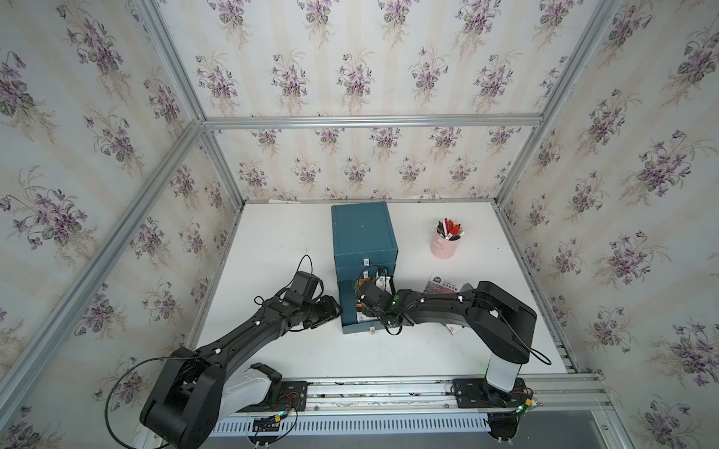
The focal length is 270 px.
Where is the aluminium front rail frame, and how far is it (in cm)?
(377, 406), 73.6 cm
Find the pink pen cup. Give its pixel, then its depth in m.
(443, 248), 0.973 m
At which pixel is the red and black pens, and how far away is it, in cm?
(446, 228), 100.1 cm
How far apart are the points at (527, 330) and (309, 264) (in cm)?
54.2
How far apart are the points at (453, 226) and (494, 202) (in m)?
0.41
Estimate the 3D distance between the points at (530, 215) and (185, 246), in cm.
126.5
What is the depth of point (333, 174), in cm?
115.8
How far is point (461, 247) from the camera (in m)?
1.07
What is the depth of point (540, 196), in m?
1.02
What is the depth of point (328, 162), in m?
1.12
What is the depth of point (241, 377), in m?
0.58
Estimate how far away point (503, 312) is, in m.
0.51
